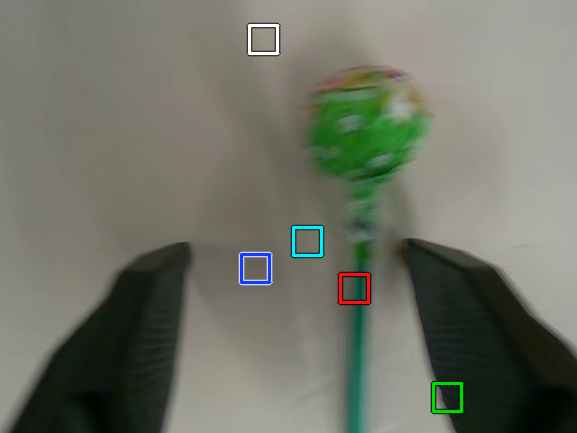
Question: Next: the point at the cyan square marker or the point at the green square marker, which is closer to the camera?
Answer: point at the green square marker

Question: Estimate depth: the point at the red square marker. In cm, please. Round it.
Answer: 10

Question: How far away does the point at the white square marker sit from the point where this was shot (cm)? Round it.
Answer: 10

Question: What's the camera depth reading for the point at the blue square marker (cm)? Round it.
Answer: 10

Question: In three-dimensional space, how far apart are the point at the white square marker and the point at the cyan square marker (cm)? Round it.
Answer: 5

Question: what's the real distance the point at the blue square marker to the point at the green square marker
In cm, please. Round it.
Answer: 5

